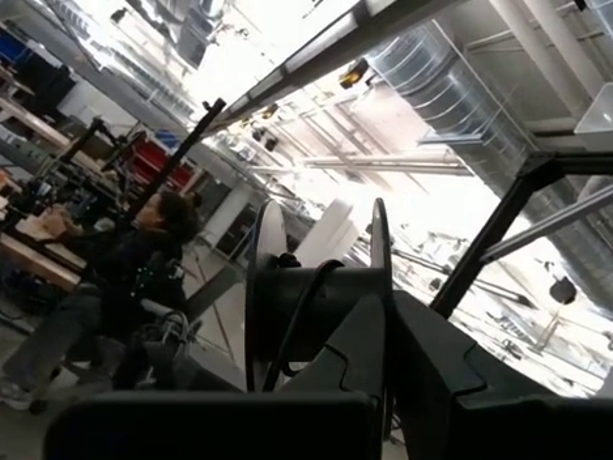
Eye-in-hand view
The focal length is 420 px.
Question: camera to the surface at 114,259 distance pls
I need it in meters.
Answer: 2.112m

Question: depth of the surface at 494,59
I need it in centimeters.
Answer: 260.3cm

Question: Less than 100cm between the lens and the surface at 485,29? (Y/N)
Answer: N

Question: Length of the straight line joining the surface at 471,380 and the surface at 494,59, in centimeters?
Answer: 301.5cm

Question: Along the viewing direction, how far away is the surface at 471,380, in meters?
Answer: 0.059m

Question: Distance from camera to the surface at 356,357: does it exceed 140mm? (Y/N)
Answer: N

